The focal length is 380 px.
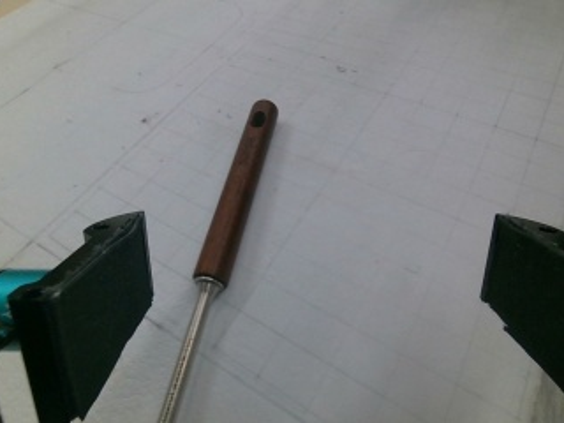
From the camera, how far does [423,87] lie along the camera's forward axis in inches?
10.43

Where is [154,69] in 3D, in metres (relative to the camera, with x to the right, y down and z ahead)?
(-0.102, -0.113, 0.302)

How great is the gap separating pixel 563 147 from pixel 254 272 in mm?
195

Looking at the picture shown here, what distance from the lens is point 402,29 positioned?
1.016ft

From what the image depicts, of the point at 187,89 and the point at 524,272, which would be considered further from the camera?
the point at 187,89

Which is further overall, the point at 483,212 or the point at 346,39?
the point at 346,39

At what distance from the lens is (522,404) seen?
150 mm

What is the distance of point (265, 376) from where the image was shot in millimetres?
163

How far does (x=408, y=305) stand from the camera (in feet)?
0.579

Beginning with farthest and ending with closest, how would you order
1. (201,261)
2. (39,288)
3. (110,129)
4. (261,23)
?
(261,23) > (110,129) > (201,261) > (39,288)

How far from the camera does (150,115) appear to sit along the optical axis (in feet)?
0.881

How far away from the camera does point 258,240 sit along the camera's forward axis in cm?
20.2

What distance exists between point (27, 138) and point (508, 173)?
0.311m

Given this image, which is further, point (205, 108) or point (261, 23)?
point (261, 23)

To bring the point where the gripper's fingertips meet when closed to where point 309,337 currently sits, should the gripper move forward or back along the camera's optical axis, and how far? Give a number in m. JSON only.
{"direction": "forward", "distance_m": 0.057}

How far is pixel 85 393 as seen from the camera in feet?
0.224

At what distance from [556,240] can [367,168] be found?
150 millimetres

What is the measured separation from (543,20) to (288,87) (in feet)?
0.701

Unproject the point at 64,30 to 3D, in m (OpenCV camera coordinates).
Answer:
(-0.201, -0.167, 0.349)

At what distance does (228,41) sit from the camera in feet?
1.044

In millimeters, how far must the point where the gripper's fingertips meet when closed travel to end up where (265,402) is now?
85

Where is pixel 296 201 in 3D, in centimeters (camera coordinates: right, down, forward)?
(0.8, -0.5, 21.6)

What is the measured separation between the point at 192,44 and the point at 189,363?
0.847 ft

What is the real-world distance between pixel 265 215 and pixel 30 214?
0.459 feet

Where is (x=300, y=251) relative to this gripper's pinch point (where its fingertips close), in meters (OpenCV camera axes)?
(0.001, 0.013, 0.083)

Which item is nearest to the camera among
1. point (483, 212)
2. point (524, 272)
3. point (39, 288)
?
point (39, 288)

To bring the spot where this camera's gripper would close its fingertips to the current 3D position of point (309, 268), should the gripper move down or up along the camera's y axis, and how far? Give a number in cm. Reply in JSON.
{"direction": "down", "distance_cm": 2.1}
